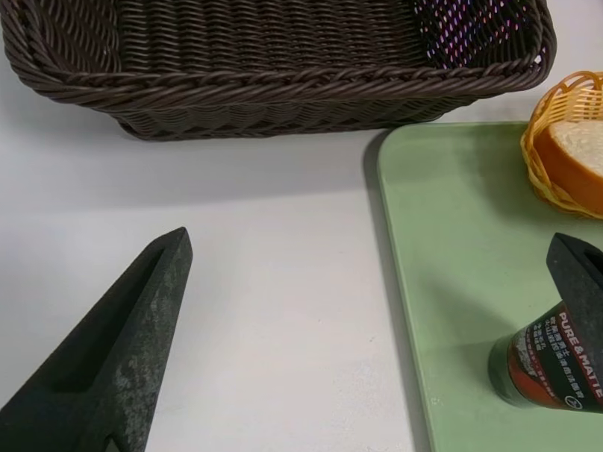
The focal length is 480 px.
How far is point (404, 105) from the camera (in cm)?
31.1
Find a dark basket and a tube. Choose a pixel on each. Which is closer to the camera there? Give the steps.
Dark basket: pixel (272, 56), depth ≈ 35.8 cm
Tube: pixel (545, 359), depth ≈ 25.8 cm
Comparison: 25.8 < 35.8
Answer: tube
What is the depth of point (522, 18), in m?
0.29
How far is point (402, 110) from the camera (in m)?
0.32
